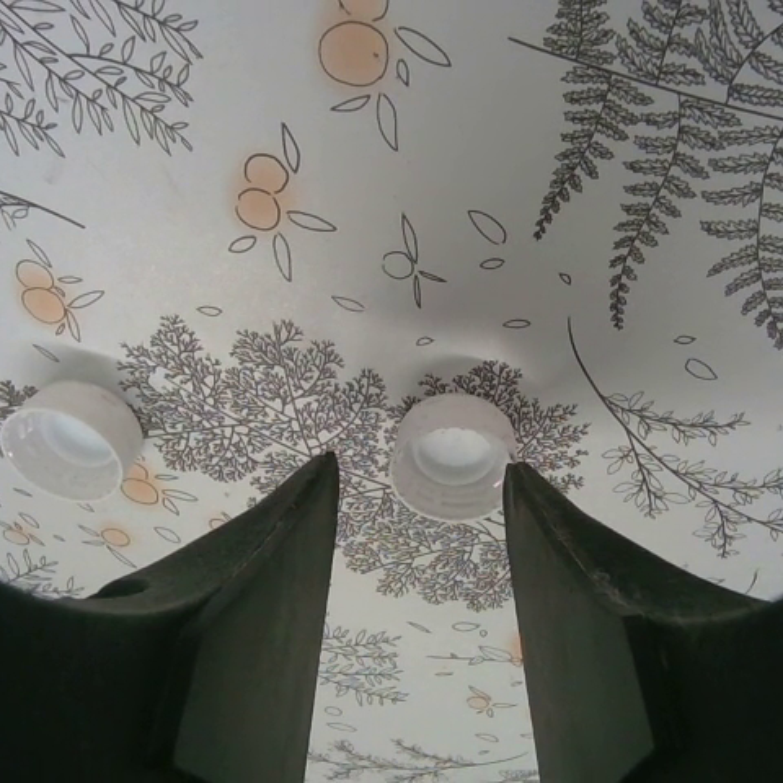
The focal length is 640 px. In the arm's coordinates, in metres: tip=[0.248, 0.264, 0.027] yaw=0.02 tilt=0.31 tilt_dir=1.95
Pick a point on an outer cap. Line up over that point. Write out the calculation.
Outer cap: at (72, 441)
Where the gripper would land: (424, 445)
Gap right in the picture ≈ -0.095 m
Gap up in the picture ≈ -0.008 m
Picture right, in the arm's axes = (cos(yaw), sin(yaw)) = (cos(0.02), sin(0.02)) = (1.000, 0.020)
Picture up, in the arm's axes = (-sin(yaw), cos(yaw)) = (-0.020, 1.000)
Move = gap right × picture right + gap up × picture up = -0.095 × (1.000, 0.020) + (-0.008) × (-0.020, 1.000) = (-0.095, -0.010) m
Goal = tip + move = (0.248, 0.264) + (-0.095, -0.010) = (0.153, 0.254) m
Length of the move = √((-0.095)² + (-0.010)²) = 0.096 m
Lined up before moving (within 0.02 m)? 0.096 ≥ 0.02, so no
